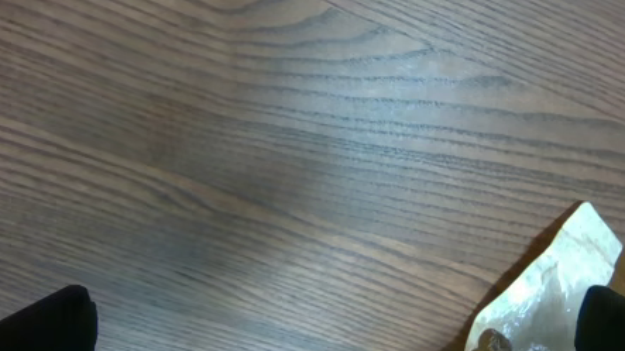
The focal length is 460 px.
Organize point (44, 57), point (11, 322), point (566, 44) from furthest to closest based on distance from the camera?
point (566, 44) > point (44, 57) > point (11, 322)

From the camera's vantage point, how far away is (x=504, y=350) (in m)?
0.301

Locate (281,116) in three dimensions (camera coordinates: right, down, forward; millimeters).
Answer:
(-18, -35, 268)

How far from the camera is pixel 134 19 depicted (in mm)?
253

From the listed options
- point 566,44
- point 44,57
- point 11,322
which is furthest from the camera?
point 566,44

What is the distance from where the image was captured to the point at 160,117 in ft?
0.862

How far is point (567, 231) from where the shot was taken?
0.961 ft

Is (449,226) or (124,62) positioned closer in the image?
(124,62)

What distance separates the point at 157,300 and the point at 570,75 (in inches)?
11.37

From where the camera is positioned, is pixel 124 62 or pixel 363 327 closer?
pixel 124 62

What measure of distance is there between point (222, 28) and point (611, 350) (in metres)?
0.236

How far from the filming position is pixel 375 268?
286 mm

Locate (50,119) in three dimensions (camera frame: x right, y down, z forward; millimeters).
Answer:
(-146, -32, 258)

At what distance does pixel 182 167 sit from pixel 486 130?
0.604ft

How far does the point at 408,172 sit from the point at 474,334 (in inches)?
4.59

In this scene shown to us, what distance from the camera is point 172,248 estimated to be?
0.275 m

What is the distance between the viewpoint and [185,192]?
0.270 meters

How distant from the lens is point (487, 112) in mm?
277

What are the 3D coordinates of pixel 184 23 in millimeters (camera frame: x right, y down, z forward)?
(-72, -86, 256)

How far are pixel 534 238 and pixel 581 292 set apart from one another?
5.2 cm

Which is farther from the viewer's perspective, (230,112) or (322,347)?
(322,347)

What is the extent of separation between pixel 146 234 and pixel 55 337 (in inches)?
7.62

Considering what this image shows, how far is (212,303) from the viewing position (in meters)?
0.282
